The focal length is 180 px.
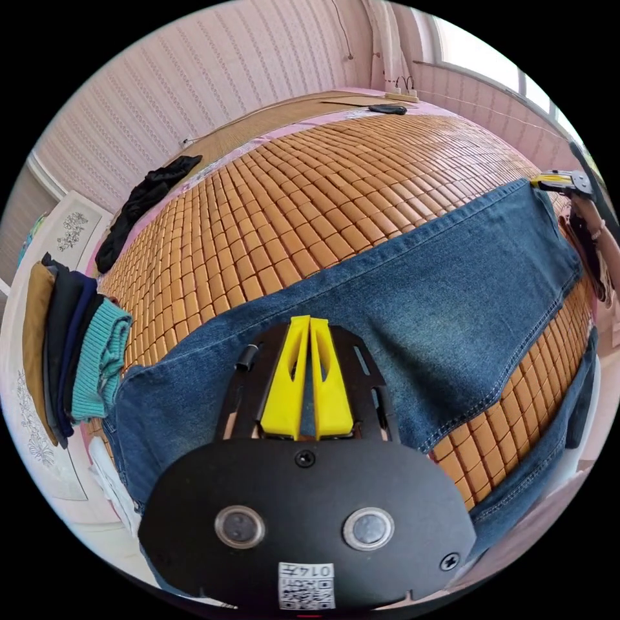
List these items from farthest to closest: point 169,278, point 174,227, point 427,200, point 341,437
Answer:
point 174,227
point 169,278
point 427,200
point 341,437

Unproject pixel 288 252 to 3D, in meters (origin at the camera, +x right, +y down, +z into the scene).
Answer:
(-0.029, -0.078, 0.216)

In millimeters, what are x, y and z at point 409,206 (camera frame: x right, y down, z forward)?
(137, -152, 205)

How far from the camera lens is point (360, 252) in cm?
19.9

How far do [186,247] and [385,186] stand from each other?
0.35 meters

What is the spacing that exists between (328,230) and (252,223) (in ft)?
0.39

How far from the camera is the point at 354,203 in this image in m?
0.23

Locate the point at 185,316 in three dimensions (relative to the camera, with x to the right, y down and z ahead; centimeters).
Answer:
(-17.4, 0.1, 21.5)

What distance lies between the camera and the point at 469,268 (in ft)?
0.52

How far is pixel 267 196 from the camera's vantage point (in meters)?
0.27

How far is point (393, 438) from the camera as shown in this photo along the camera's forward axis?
5.6cm

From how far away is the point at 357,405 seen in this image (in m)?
0.07

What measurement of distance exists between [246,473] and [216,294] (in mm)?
220

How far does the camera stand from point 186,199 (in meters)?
0.35

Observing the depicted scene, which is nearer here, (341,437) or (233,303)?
(341,437)

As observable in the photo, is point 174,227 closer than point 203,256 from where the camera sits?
No

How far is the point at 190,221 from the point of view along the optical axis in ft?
0.99

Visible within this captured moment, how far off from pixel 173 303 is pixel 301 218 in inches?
8.83

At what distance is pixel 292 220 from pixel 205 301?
163 millimetres

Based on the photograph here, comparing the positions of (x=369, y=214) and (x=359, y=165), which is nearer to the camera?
(x=369, y=214)

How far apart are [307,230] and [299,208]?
49mm

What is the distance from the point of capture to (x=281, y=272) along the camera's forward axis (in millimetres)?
208

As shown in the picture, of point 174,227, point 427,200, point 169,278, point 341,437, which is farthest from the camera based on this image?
point 174,227
